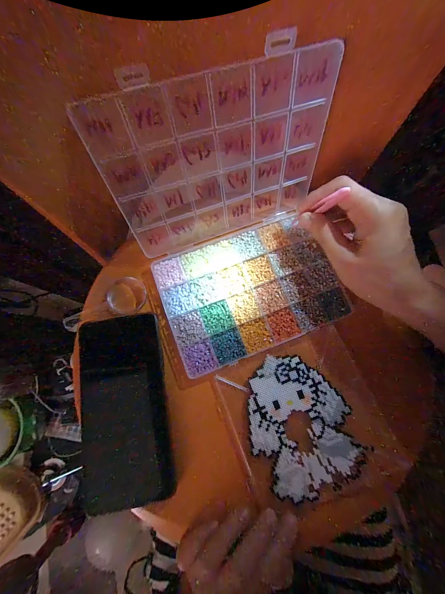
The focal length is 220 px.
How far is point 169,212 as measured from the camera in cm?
21.7

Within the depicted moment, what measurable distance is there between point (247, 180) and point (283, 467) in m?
0.273

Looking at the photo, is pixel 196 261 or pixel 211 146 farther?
pixel 196 261

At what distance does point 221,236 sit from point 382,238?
15.2 centimetres

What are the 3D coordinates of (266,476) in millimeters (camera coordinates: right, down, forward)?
(41, 166, 205)

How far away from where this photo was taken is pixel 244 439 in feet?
0.698

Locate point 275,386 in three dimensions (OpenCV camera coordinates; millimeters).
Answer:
(53, 90, 224)

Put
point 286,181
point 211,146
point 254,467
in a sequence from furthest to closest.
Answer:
point 286,181
point 254,467
point 211,146

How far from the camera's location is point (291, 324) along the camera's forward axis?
237mm

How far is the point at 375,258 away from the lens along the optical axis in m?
0.184

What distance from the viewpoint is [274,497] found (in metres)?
0.201

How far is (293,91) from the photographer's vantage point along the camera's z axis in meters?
0.167

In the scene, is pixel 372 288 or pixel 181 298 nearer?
pixel 372 288

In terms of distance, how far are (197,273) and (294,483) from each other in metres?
0.222

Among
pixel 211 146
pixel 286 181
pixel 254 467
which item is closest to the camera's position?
pixel 211 146

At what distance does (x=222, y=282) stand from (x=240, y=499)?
20.5cm

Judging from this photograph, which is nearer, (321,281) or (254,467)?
(254,467)

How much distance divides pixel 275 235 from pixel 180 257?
112mm

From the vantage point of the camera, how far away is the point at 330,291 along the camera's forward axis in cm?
24.5

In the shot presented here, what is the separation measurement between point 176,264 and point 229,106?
5.70 inches

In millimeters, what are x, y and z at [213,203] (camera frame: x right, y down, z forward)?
(-9, -94, 224)

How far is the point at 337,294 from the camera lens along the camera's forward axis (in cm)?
24.4

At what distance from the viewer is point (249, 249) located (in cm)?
25.2
